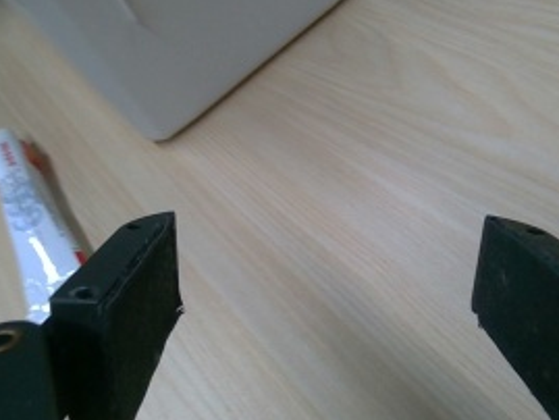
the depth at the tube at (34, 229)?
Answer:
0.215 m
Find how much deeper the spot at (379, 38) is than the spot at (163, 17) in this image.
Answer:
0.045 m
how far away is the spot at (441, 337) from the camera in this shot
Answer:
0.152 m
